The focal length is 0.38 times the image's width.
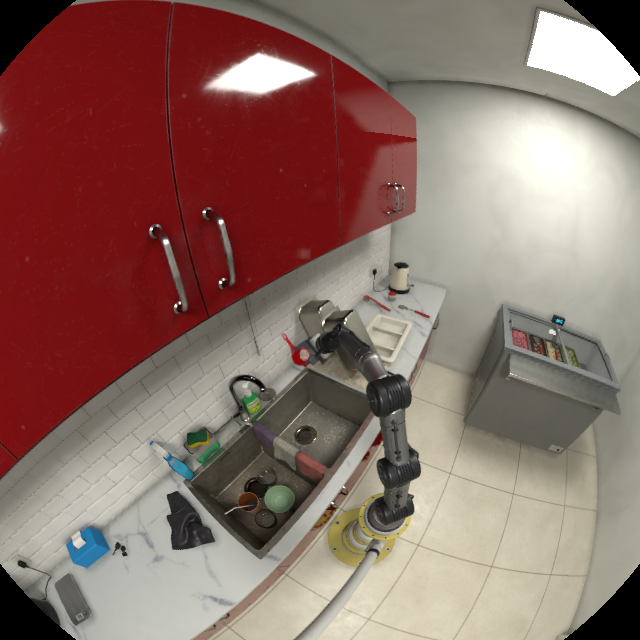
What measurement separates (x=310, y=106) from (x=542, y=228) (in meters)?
1.801

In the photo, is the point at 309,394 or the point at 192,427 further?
the point at 309,394

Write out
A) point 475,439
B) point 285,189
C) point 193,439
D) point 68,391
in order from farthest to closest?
point 475,439, point 193,439, point 285,189, point 68,391

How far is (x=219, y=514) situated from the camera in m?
0.621

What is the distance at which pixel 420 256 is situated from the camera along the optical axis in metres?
1.893

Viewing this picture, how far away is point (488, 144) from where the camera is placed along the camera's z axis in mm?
1094

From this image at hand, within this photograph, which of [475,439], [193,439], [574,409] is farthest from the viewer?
[475,439]

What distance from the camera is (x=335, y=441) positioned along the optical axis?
108.6 cm

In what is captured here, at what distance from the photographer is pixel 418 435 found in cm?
167.4

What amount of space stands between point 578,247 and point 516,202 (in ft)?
2.018

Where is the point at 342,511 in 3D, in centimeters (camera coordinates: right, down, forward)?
(14.7, 125.5, 123.9)

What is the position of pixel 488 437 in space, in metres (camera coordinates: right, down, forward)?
(1.409, 0.983, 1.518)

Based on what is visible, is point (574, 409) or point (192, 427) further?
point (574, 409)

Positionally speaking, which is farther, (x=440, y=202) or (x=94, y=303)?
(x=440, y=202)

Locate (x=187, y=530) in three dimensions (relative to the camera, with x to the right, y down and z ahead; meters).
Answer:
(-0.461, 0.732, 0.524)

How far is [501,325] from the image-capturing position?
1.437 m

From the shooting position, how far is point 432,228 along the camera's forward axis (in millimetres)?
1709

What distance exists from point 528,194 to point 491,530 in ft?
7.680

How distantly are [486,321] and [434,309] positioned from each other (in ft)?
2.113

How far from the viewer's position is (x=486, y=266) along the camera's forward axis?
157.4cm

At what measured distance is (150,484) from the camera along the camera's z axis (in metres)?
0.644

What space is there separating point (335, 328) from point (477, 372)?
1882mm

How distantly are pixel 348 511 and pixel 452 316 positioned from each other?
178.3 centimetres
